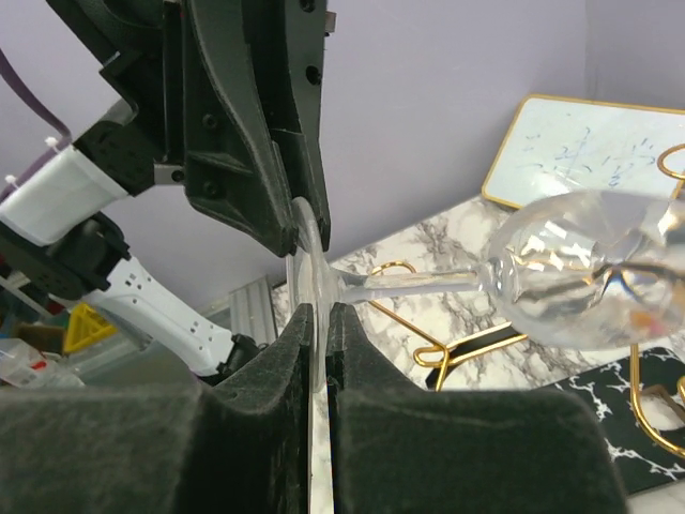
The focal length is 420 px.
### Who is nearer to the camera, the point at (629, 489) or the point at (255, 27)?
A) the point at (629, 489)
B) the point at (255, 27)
B

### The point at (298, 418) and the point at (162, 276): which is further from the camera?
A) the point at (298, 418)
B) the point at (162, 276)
B

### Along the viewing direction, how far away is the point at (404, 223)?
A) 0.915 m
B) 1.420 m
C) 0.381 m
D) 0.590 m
A

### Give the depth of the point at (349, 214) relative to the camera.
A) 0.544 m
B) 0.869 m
B

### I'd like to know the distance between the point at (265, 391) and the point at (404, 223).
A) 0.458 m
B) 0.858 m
B

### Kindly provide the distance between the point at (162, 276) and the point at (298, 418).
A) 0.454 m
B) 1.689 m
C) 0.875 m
C

